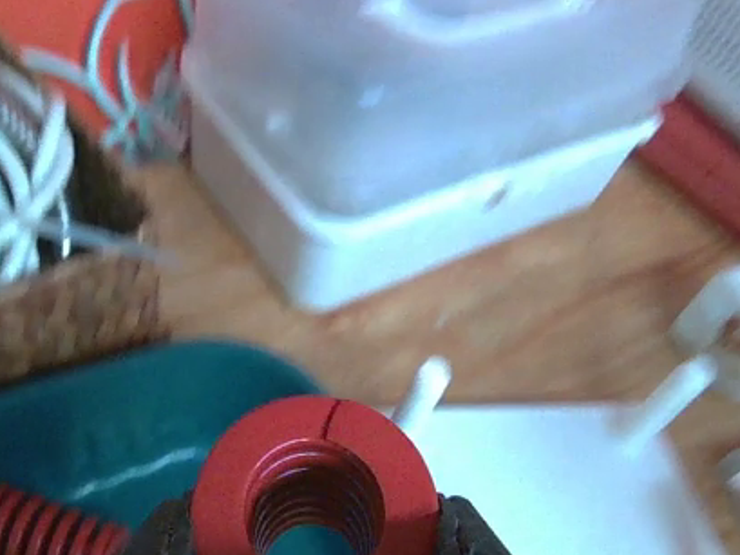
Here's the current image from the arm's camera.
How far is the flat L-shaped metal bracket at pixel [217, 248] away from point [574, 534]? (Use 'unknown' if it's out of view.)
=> unknown
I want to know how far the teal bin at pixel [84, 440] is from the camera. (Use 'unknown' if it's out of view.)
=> ~0.261 meters
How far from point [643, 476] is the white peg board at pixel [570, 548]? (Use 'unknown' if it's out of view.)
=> ~0.059 meters
